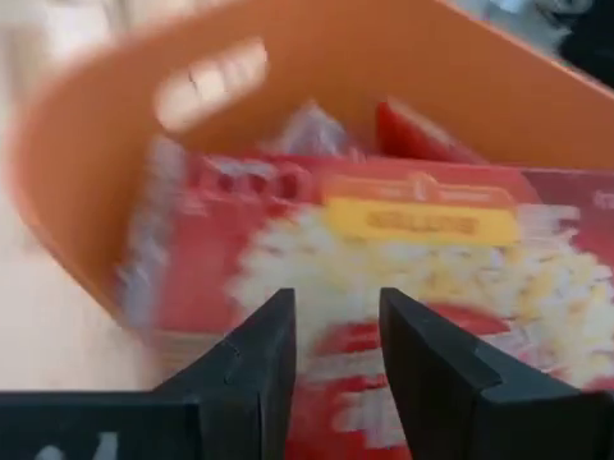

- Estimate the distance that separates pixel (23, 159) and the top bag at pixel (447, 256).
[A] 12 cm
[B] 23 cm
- A
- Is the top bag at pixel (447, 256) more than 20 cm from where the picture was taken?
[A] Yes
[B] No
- B
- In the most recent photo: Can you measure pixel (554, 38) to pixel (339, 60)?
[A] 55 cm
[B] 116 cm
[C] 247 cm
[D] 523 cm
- C
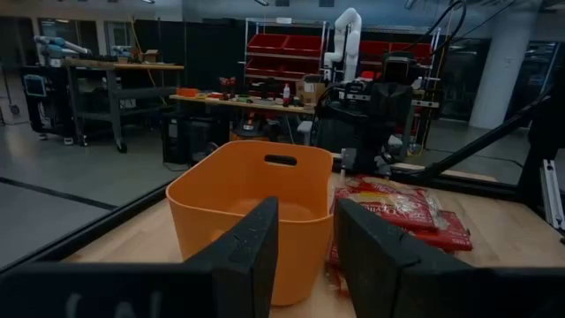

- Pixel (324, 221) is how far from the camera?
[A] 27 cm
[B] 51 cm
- A
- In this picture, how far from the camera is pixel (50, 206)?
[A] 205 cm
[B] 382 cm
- A
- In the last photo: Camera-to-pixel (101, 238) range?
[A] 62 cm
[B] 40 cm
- B
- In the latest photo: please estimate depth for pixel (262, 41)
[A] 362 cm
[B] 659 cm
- A
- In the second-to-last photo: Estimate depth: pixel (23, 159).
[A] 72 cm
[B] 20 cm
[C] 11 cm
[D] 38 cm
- C
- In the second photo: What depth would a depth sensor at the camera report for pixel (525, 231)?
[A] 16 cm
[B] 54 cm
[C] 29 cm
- B
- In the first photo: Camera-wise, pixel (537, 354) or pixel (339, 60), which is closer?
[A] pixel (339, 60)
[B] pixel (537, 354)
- B
